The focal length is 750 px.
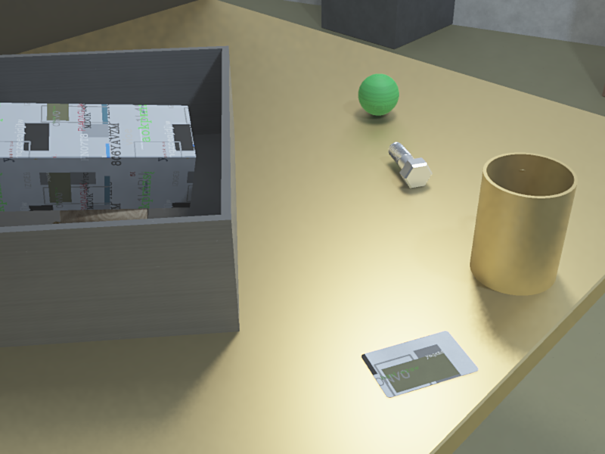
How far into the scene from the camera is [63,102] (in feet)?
3.11

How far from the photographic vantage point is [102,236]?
0.60m

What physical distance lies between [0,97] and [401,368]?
2.048ft

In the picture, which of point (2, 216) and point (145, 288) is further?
point (2, 216)

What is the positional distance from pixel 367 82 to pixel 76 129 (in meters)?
0.44

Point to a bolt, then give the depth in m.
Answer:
[410,166], 0.860 m

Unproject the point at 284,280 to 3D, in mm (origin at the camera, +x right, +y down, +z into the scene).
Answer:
(-17, 52, 732)

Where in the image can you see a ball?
(378, 94)

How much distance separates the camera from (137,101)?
956 millimetres

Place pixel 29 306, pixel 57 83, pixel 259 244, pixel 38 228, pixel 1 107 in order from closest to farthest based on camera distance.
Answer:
pixel 38 228
pixel 29 306
pixel 1 107
pixel 259 244
pixel 57 83

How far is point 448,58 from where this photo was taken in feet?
9.39

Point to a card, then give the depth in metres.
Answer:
[418, 363], 0.633 metres

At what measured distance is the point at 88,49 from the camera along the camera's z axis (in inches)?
49.91

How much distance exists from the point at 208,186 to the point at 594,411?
0.91 metres

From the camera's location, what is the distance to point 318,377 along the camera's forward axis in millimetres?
622

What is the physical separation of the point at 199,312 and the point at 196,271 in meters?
0.05

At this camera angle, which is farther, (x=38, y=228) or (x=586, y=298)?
(x=586, y=298)

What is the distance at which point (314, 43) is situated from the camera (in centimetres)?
128.1

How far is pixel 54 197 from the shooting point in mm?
720

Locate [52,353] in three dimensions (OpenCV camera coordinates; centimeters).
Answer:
(-21.7, 11.0, 64.9)

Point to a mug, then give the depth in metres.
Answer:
(522, 222), 0.665 metres
